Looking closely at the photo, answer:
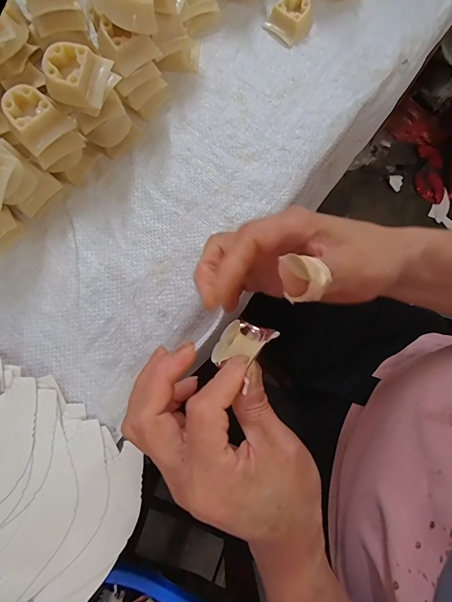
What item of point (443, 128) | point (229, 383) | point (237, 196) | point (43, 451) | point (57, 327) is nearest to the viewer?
point (229, 383)

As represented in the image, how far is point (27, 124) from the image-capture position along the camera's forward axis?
0.241 m

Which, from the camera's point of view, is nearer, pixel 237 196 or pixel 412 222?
pixel 237 196

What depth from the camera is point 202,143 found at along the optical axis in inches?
12.07

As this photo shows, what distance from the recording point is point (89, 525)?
0.769 feet

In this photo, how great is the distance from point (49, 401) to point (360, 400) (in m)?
0.268

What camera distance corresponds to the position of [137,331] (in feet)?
0.867

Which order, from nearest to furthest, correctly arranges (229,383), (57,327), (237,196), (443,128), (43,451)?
(229,383) → (43,451) → (57,327) → (237,196) → (443,128)

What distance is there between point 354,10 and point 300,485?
43.5 cm

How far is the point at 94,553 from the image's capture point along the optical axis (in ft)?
0.770

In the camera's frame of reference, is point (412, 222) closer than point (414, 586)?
No

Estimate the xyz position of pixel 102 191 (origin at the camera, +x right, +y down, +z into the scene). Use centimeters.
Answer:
(-10.9, -9.7, 29.4)

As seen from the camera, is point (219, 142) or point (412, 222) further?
point (412, 222)

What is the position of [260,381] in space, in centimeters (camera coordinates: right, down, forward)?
(1.9, 4.5, 18.4)

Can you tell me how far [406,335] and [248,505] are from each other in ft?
0.949

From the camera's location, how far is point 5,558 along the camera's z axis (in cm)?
22.2

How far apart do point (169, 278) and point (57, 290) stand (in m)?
0.092

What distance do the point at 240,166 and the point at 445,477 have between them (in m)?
0.277

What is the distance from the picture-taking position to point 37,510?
0.227m

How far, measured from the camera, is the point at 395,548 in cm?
20.9

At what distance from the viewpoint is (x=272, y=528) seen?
158 millimetres

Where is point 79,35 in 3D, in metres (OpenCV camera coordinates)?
(-0.124, -0.225, 0.282)

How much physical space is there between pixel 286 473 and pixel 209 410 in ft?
0.170
